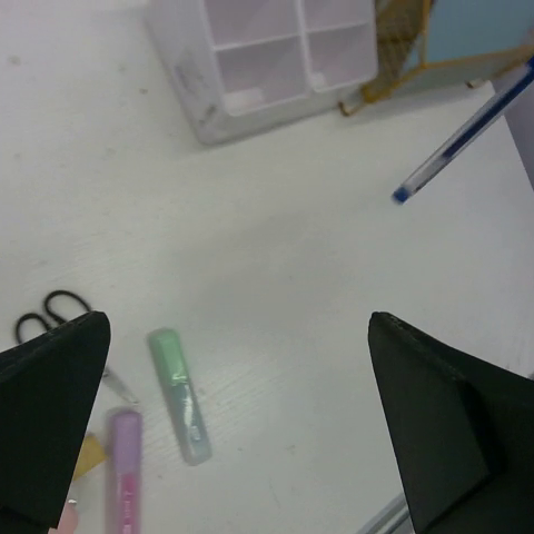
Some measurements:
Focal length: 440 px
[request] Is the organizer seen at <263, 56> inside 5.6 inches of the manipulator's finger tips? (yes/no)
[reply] No
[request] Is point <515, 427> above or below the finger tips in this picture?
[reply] Below
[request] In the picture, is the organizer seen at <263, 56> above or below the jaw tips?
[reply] Above
